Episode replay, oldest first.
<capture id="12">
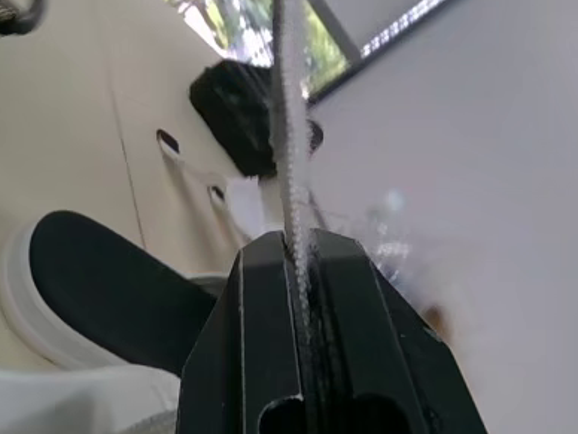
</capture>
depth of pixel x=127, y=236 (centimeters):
37
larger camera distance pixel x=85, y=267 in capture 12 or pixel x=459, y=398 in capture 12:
pixel x=85, y=267 in capture 12
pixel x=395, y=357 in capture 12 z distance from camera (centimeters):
7
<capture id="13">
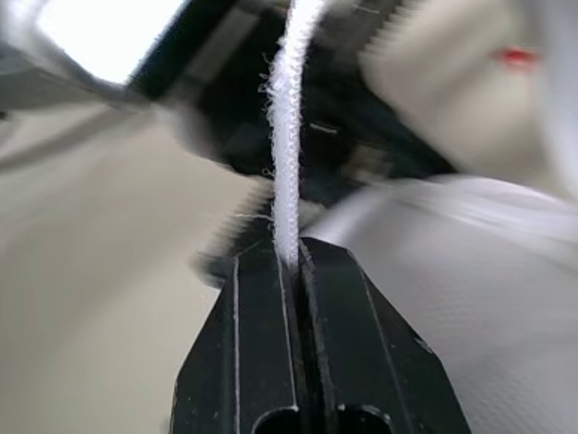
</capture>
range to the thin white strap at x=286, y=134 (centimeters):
8
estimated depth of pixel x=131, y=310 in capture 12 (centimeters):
29
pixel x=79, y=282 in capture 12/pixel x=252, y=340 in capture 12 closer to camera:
pixel x=252, y=340 in capture 12
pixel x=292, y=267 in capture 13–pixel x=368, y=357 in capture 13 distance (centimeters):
2
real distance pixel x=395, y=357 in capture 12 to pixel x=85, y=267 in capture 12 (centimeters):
24
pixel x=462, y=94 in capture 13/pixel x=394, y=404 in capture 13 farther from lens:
pixel x=462, y=94 in capture 13
